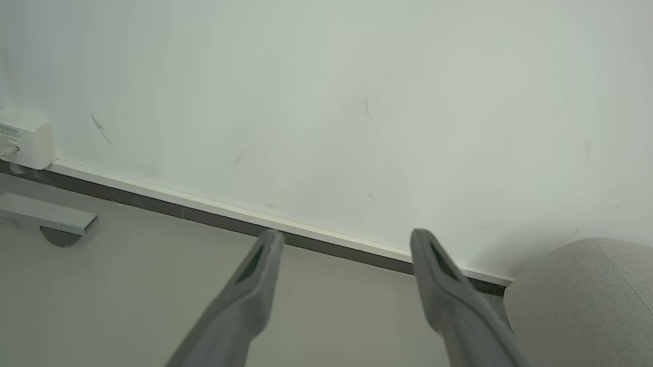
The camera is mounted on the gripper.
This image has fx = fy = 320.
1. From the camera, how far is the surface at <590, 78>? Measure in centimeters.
Somewhere near 51.7 cm.
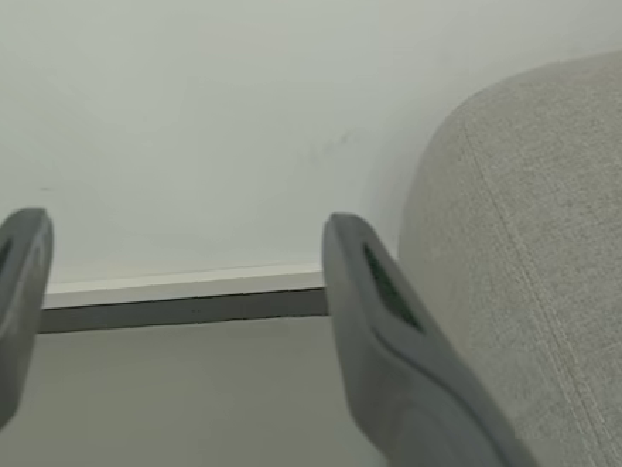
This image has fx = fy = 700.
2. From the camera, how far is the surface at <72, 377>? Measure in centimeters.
Somewhere near 73.8 cm.
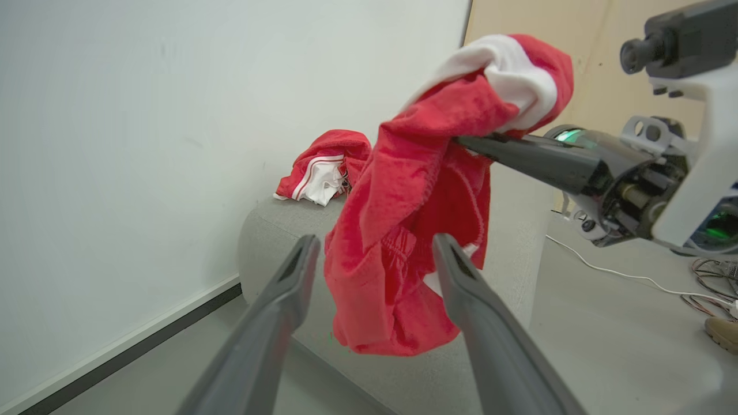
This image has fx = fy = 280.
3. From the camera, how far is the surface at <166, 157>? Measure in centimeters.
Somewhere near 52.9 cm.
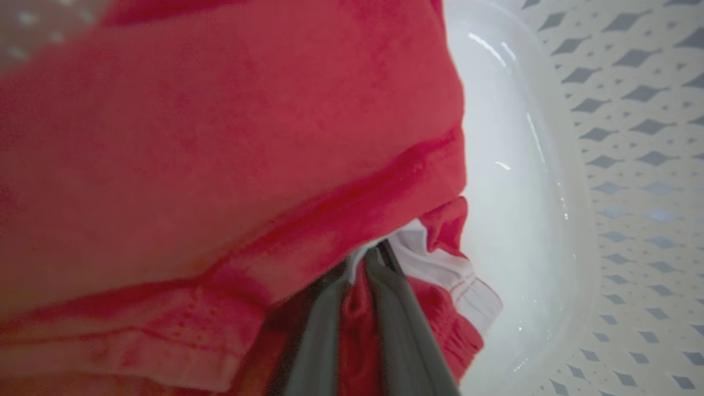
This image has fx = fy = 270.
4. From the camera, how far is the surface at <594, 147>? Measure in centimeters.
Somewhere near 10.1 cm.
